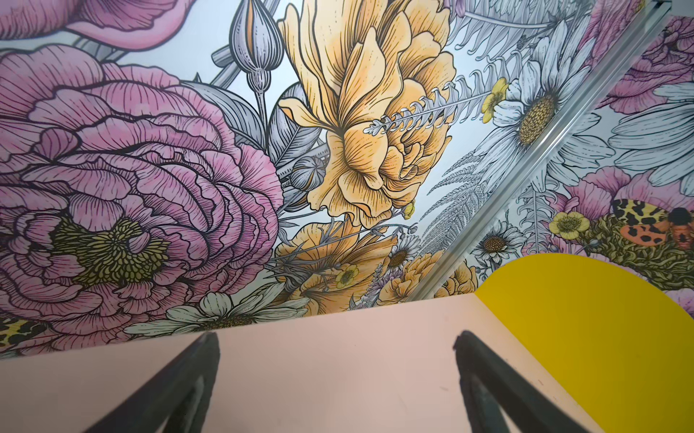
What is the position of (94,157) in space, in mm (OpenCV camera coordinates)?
(-213, -41, 214)

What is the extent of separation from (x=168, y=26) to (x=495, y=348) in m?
0.421

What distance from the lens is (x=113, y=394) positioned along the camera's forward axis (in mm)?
102

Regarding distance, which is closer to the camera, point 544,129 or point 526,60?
point 526,60

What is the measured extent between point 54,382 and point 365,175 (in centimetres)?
34.3

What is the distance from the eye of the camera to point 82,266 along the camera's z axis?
0.258 m

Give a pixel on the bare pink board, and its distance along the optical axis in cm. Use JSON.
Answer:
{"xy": [338, 374], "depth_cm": 15.7}

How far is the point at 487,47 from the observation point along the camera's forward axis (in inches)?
13.97

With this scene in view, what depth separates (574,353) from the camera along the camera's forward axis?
0.265 meters

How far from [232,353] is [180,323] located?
0.305 m

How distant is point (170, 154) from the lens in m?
0.240

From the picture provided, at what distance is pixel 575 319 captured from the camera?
0.882ft

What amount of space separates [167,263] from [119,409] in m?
0.289

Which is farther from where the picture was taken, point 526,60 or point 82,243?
point 526,60

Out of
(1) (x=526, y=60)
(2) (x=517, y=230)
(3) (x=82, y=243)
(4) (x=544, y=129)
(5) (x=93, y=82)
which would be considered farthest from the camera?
(2) (x=517, y=230)

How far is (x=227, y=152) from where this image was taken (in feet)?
0.868

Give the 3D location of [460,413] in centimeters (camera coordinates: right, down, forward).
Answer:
(9.0, 14.1, 17.9)

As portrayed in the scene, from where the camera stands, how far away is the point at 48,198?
214 mm
